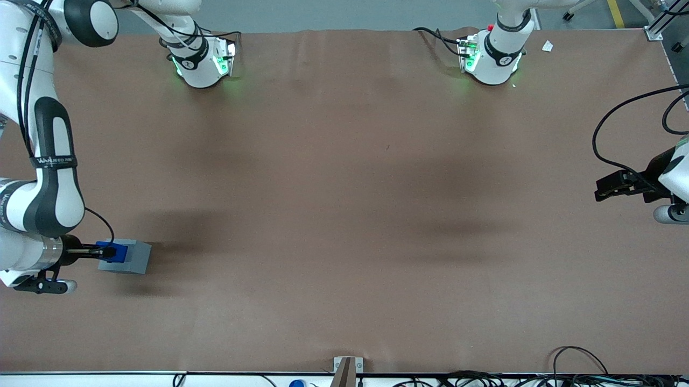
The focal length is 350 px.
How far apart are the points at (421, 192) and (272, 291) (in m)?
0.55
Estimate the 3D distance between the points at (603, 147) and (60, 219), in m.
1.49
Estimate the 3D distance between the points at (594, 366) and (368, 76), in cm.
111.3
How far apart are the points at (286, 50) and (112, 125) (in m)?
0.68
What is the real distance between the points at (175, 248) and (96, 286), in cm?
24.4
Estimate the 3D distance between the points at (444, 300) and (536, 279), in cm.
28.1
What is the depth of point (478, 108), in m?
1.25
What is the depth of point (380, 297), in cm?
102.4
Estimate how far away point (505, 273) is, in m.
1.04
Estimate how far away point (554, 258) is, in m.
1.06
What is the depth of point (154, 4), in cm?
91.8
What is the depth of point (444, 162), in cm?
117.0
